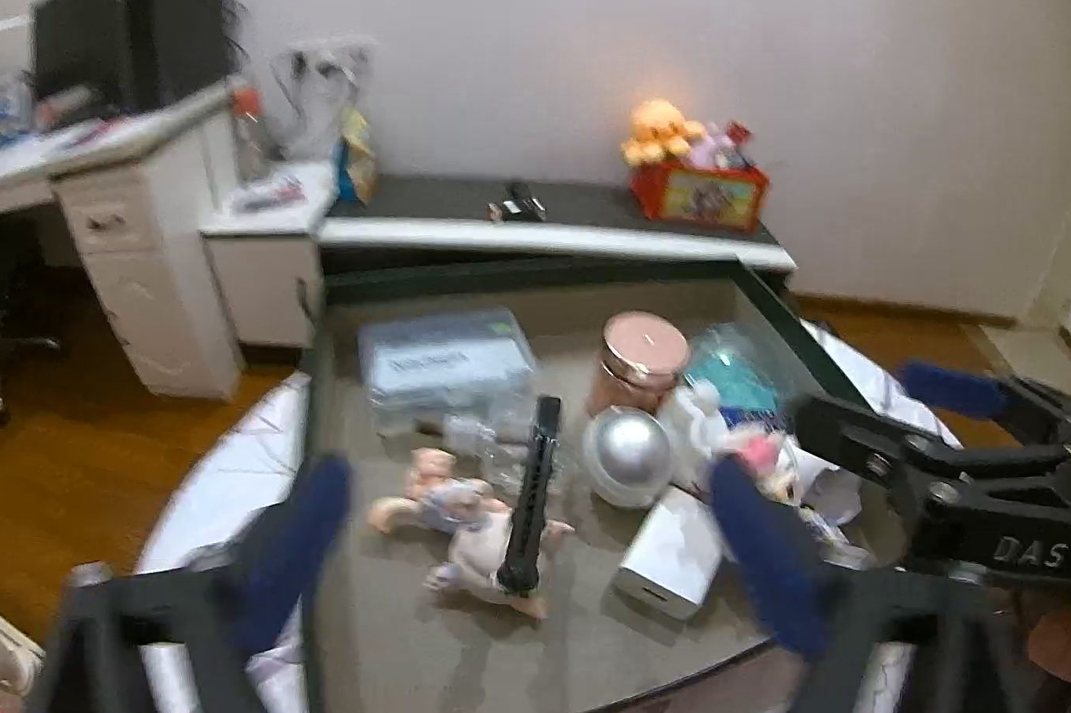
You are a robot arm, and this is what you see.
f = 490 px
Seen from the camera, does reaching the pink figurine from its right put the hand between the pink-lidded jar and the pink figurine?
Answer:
yes
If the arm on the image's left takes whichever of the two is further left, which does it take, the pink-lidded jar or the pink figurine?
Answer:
the pink figurine
